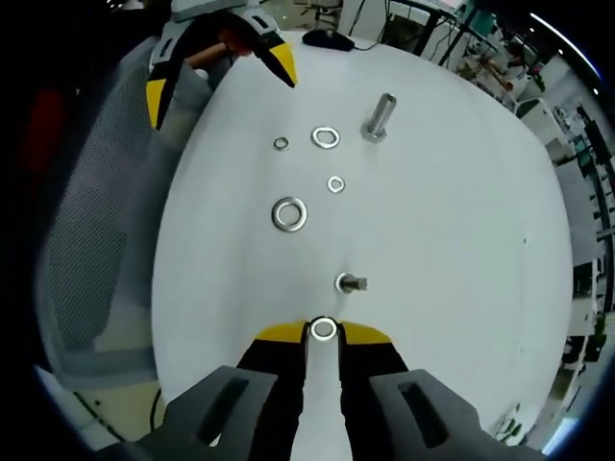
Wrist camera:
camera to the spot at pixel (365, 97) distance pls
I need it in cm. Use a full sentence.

The z-distance from the camera to the spot at pixel (365, 97) is 25.6 centimeters.

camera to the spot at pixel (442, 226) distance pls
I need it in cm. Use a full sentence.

The z-distance from the camera to the spot at pixel (442, 226) is 21.8 centimeters.

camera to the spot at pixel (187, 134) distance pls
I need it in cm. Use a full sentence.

The z-distance from the camera to the spot at pixel (187, 134) is 22.7 centimeters.

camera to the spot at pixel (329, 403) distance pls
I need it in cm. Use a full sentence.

The z-distance from the camera to the spot at pixel (329, 403) is 16.4 centimeters.

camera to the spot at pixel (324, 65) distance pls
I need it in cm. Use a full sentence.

The z-distance from the camera to the spot at pixel (324, 65) is 27.1 centimeters.

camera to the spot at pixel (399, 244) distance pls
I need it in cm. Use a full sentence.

The z-distance from the camera to the spot at pixel (399, 244) is 20.8 centimeters.

